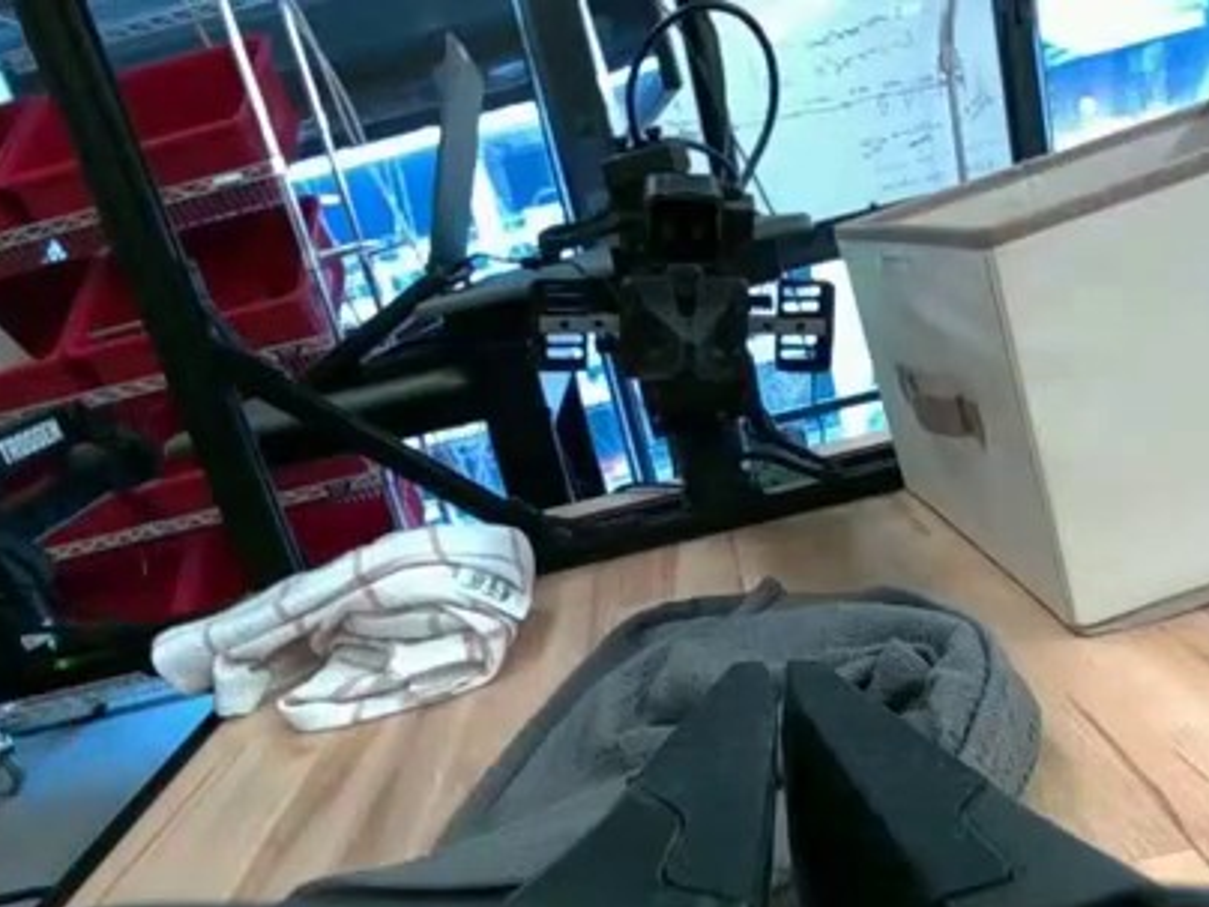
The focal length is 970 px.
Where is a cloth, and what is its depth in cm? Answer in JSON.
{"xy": [375, 633], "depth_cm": 63.1}
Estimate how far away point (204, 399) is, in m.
0.714
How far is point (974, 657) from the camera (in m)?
0.362
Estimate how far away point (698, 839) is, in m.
0.065
